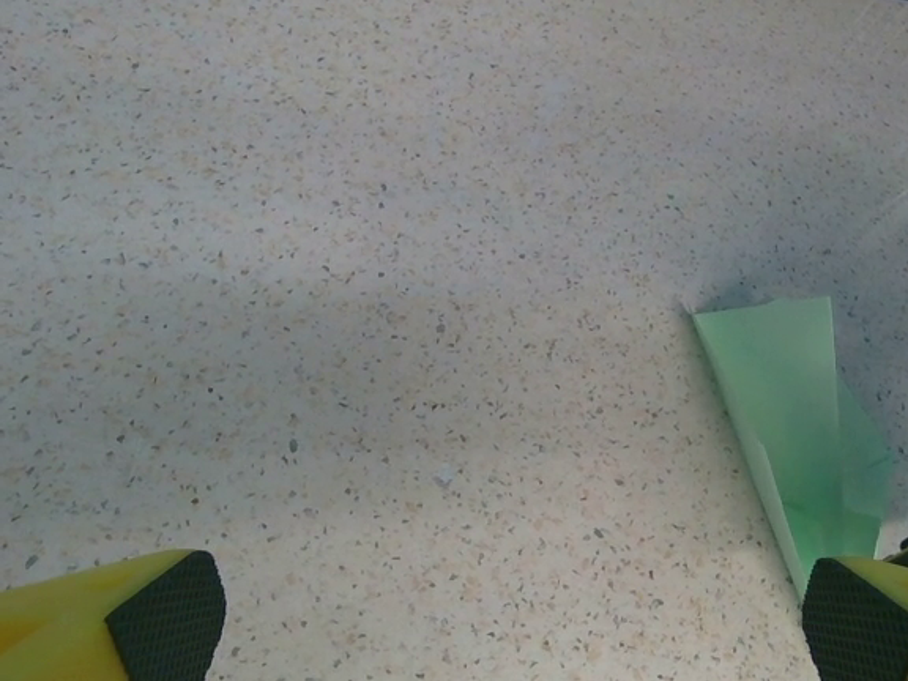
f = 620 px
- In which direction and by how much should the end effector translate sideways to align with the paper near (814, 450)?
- right by 6.2 inches
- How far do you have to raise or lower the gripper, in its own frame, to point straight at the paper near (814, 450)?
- down by 4.5 inches
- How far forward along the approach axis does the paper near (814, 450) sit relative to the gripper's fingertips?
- 7.8 inches
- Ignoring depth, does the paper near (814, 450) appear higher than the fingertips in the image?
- yes
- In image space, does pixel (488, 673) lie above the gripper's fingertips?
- no
